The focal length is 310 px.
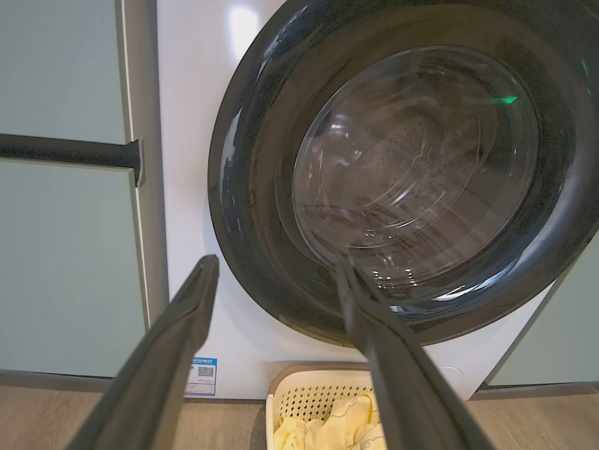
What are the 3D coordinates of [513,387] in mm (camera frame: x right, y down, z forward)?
(447, 340, 662)

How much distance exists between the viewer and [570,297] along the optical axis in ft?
1.683

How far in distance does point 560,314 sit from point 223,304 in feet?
1.831

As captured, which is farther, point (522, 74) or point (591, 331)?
point (591, 331)

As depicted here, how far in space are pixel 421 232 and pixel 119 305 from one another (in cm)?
44.7

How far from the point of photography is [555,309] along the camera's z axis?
525mm

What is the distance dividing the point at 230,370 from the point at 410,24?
54.8 cm

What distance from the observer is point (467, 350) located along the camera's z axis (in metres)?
0.553

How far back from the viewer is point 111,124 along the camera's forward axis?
30.8 centimetres

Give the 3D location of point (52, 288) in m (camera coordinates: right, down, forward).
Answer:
(-0.347, 0.090, 0.403)

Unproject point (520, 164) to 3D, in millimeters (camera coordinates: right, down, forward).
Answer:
(274, -75, 391)

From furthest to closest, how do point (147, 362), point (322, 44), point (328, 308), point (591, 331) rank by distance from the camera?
point (591, 331) > point (328, 308) > point (322, 44) > point (147, 362)

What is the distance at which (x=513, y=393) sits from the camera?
0.694 metres

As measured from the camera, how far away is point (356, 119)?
356mm

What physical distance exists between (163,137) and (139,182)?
2.72 inches

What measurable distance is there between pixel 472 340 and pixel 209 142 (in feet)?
1.737

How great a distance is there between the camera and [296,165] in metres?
0.362

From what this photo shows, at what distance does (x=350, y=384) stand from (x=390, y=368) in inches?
20.99

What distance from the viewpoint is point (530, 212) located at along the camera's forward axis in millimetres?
393

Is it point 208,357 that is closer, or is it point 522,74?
point 522,74

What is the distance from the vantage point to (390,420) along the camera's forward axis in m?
0.064

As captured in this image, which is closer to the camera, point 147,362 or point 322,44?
point 147,362

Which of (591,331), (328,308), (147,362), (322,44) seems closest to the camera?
(147,362)
